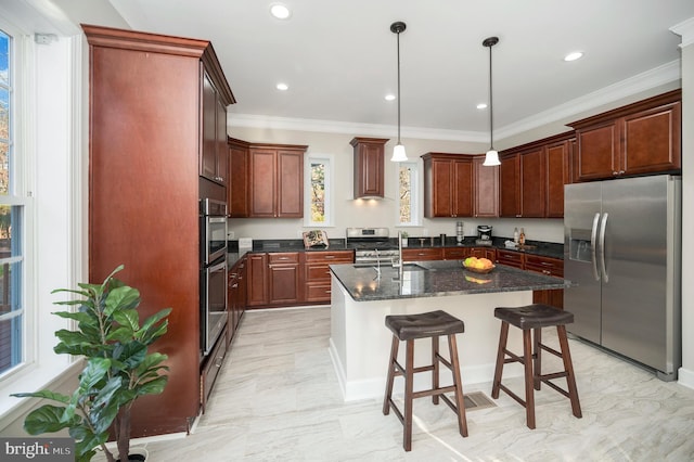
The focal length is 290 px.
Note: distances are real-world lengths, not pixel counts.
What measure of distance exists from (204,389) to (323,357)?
120cm

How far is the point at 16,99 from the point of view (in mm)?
1462

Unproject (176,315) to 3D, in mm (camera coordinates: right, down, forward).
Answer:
(-1053, 518, 1807)

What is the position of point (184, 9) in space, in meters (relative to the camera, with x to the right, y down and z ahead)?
(-1.26, -1.72, 2.27)

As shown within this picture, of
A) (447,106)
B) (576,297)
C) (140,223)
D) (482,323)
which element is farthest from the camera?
(447,106)

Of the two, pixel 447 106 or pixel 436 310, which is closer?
pixel 436 310

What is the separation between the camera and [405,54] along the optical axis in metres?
2.87

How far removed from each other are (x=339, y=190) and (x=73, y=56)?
12.2ft

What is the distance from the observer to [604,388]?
2.36 metres

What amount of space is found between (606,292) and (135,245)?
406 centimetres

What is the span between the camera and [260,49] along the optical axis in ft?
9.12

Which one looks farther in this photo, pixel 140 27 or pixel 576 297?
pixel 576 297

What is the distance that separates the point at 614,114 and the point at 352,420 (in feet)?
12.2

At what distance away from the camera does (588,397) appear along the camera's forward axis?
2.25m

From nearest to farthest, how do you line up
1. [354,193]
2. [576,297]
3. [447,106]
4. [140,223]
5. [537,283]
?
[140,223]
[537,283]
[576,297]
[447,106]
[354,193]

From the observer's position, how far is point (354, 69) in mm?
3162

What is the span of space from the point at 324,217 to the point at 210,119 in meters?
3.13

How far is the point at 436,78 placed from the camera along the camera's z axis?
3383 mm

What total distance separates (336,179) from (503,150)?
9.63ft

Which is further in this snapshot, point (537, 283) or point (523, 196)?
point (523, 196)

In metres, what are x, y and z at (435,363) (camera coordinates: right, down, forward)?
(0.62, 0.94, 2.07)

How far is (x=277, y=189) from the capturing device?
4.57 m

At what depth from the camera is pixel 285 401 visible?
7.28 ft
